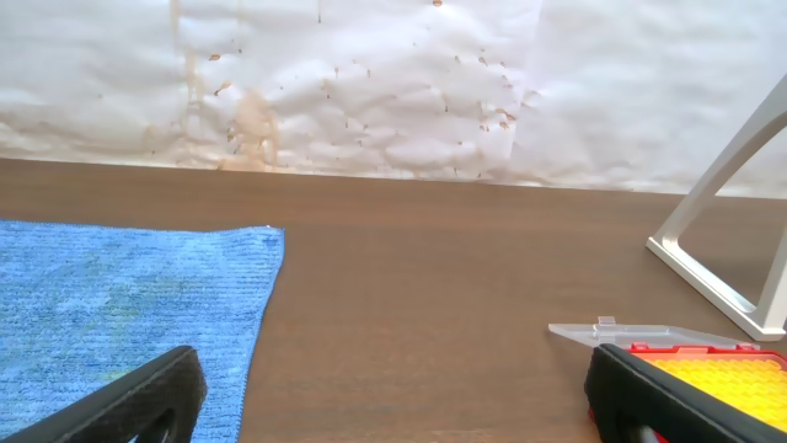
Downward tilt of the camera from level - 29°
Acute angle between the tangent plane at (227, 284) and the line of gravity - 89°
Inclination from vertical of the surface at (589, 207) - 90°
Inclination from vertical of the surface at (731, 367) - 81°
